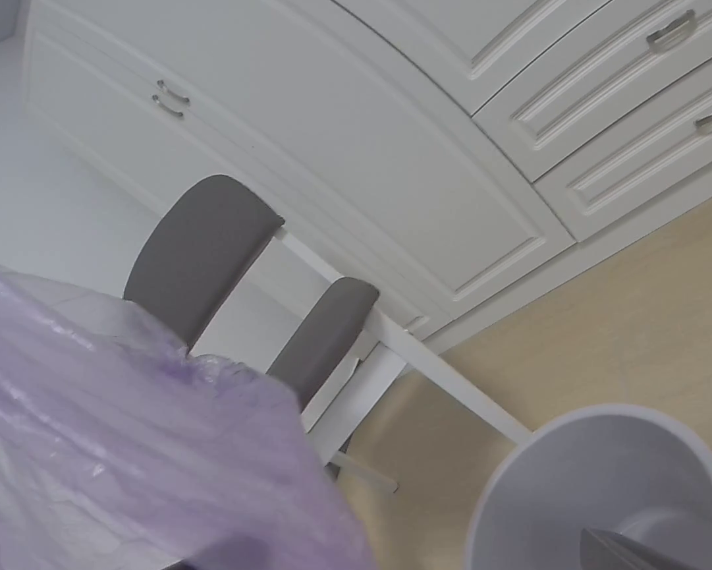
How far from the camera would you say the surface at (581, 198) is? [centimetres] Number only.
63.4
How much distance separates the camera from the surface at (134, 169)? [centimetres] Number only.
100.0
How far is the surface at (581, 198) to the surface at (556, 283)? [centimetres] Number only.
23.6
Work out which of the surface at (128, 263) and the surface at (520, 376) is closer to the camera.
surface at (520, 376)
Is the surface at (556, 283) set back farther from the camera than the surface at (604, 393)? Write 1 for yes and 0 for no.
1
